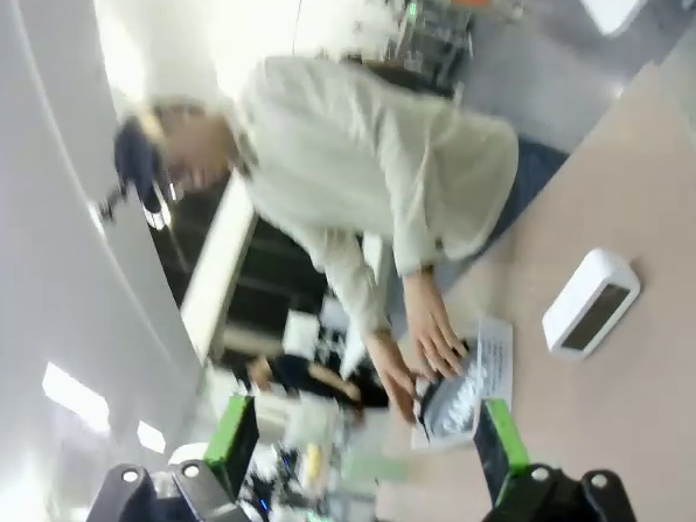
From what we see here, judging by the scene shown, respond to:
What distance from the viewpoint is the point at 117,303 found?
122.35 inches

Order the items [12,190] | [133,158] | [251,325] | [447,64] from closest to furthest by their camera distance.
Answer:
1. [133,158]
2. [12,190]
3. [447,64]
4. [251,325]

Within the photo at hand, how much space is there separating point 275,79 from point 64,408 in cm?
285.7

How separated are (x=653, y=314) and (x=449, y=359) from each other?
1.215 ft

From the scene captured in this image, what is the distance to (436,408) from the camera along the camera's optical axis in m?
0.765

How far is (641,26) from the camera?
1271 mm

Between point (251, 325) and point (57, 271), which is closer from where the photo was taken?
point (57, 271)

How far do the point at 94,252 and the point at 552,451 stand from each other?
10.017 feet

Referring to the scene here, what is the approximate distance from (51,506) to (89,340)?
4.398 ft

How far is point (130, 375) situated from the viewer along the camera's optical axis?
11.438ft

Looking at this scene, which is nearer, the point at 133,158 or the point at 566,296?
the point at 566,296

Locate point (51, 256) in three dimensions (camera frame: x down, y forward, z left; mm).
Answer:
(-42, 2178, 1841)

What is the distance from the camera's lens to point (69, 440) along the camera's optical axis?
2.452 meters

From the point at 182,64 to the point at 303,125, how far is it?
134.36 inches

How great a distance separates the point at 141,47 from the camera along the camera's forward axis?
3.082 metres

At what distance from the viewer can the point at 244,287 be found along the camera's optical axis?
19.724 ft

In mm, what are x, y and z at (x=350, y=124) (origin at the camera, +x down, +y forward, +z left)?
(-261, 778, -6)

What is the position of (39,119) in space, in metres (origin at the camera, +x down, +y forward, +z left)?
(-0.814, 1.834, 1.736)

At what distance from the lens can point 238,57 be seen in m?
3.603

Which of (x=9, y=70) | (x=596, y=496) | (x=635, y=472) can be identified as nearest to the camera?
(x=596, y=496)

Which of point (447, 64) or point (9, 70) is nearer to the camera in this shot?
point (9, 70)

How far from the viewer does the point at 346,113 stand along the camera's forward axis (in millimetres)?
772

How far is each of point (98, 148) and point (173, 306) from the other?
2166mm
